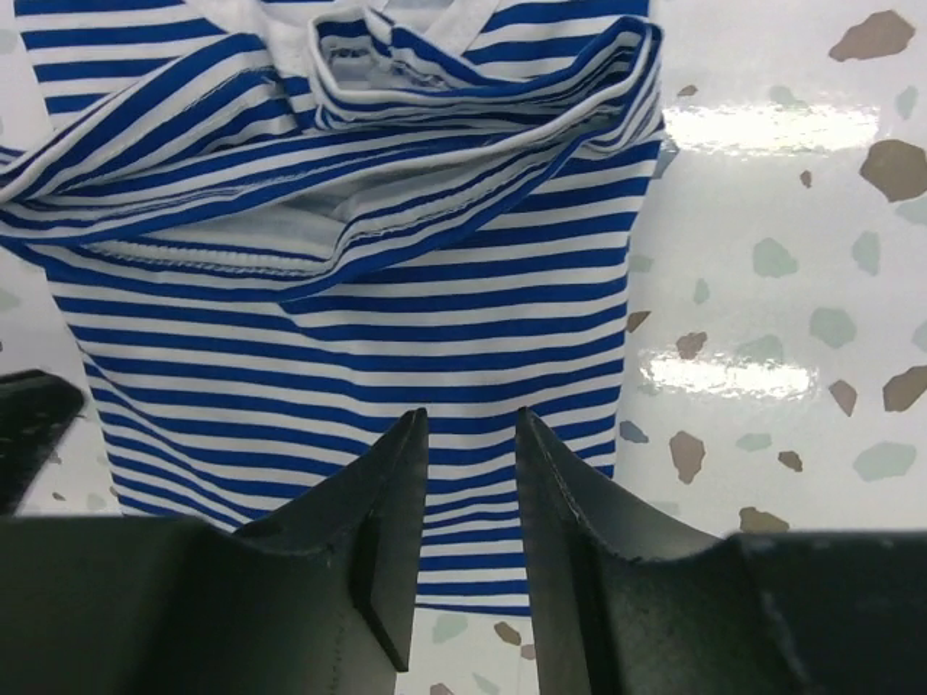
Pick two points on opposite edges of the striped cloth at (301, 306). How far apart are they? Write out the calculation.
True span ≈ 19.3 cm
Edge pixels: (60, 306), (625, 306)
Span in pixels = 625 − 60 = 565 px
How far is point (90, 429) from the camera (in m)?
0.242
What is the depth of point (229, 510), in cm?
22.5
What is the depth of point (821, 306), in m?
0.184
